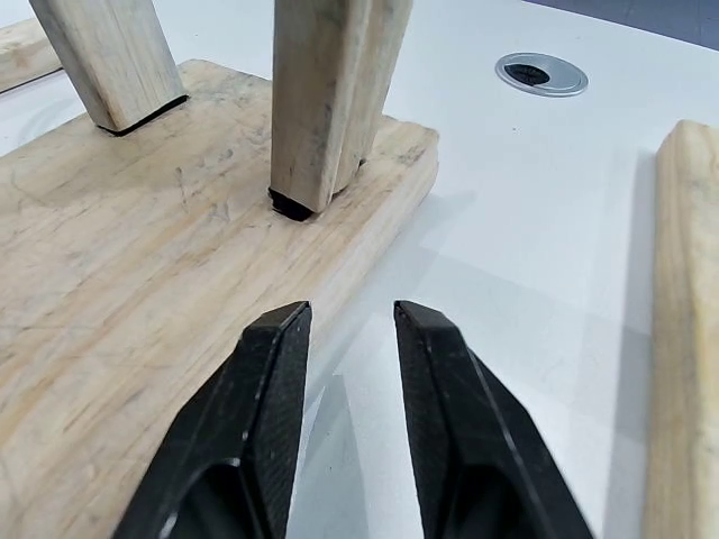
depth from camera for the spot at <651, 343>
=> Depth: 12.5 centimeters.
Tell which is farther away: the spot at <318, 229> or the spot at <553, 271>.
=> It's the spot at <553, 271>.
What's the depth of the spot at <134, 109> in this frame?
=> It's about 13.9 centimeters away.
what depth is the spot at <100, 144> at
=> That's 14.0 centimeters.
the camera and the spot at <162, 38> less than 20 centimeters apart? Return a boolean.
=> true
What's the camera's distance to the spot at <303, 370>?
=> Depth: 9.8 centimeters.
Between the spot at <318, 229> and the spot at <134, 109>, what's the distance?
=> The distance is about 9.6 centimeters.
